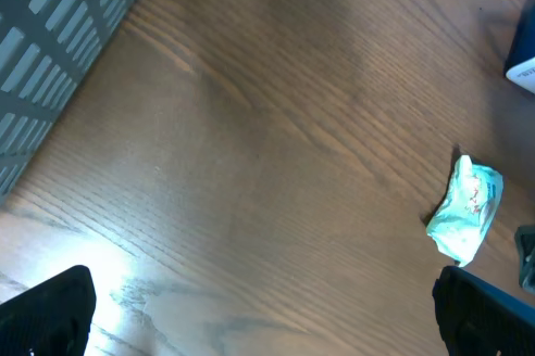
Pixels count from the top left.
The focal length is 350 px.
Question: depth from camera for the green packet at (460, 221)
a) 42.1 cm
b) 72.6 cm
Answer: a) 42.1 cm

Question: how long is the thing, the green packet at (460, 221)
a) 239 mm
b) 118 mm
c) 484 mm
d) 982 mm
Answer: b) 118 mm

